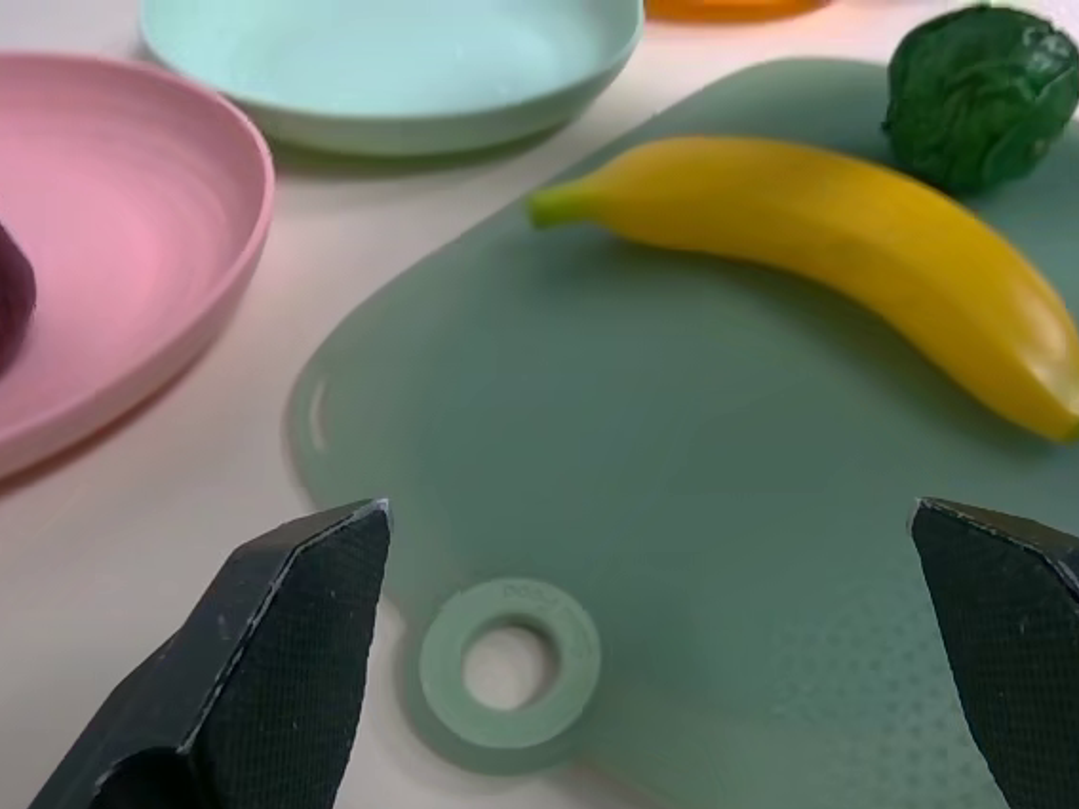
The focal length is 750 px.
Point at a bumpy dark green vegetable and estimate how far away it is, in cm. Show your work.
Position in the image: (984, 90)
Edges: (893, 54), (1058, 137)
Apparent size = sqrt((1058 - 893)^2 + (137 - 54)^2) = 185 px
Real size: about 5.9 cm
Depth = focal length * real size / apparent size = 750 * 5.9 / 185 = 23.9 cm
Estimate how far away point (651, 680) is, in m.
0.145
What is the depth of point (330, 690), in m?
0.079
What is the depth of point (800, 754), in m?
0.137
